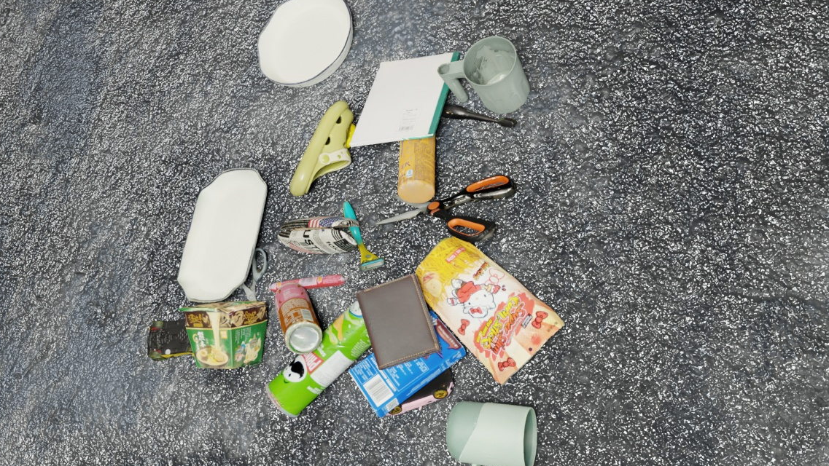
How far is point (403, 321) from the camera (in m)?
0.970
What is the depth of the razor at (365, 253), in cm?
111.7
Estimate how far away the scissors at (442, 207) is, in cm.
104.0
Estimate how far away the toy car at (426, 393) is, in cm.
99.0
